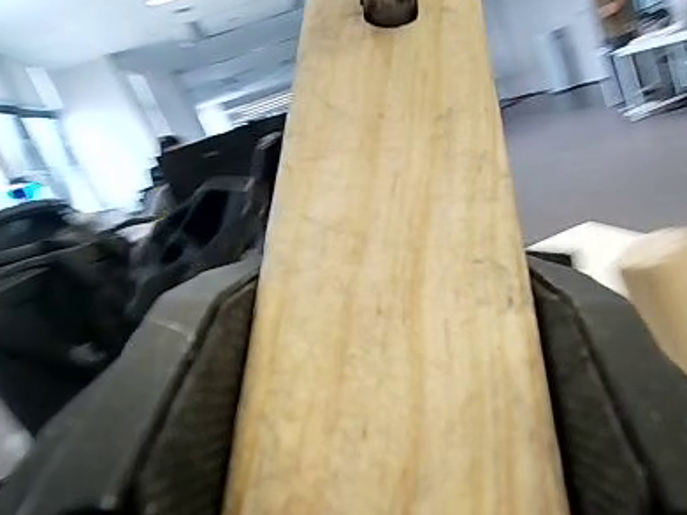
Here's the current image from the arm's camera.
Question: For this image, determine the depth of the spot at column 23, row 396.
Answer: 0.999 metres.

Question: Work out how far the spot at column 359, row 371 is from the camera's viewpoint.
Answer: 0.073 metres.

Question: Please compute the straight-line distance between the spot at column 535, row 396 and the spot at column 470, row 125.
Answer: 0.050 metres.

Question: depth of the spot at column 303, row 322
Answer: 0.079 metres.

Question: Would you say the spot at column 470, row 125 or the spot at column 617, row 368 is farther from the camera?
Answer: The spot at column 470, row 125.

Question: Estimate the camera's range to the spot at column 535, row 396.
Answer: 0.068 metres.

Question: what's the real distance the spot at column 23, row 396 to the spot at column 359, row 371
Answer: 1.099 metres.

